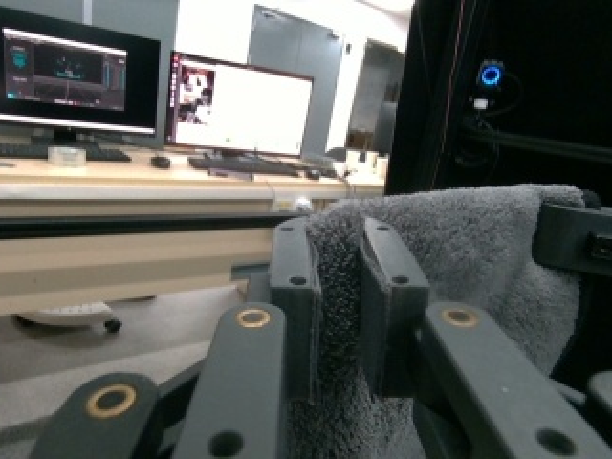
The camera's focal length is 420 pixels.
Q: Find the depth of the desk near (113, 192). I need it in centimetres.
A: 115.5 cm.
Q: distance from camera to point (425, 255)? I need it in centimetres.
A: 14.1 cm.
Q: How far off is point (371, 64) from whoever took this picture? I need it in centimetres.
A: 527.7 cm.
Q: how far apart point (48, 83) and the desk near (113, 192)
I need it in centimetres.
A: 51.8 cm.
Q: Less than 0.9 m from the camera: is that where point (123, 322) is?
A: No.
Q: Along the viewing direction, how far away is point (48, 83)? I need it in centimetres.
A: 133.2 cm.
